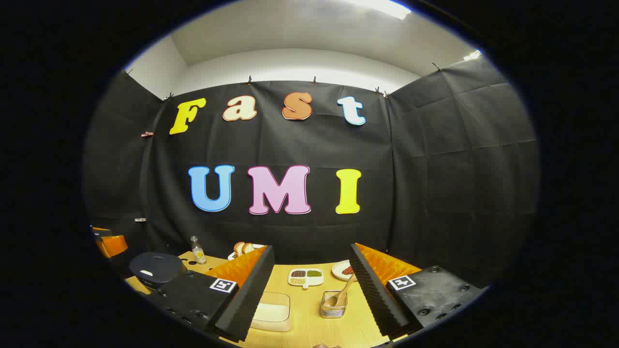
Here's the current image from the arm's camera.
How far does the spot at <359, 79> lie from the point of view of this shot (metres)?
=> Approximately 1.230 metres.
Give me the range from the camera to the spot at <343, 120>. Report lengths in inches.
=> Approximately 40.4 inches.
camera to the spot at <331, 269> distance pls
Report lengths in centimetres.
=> Approximately 64.9 centimetres.
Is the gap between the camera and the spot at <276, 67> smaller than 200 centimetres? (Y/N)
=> Y.
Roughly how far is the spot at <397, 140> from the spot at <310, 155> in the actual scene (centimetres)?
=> Approximately 70.2 centimetres.
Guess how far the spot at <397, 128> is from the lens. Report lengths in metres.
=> Approximately 1.038 metres.
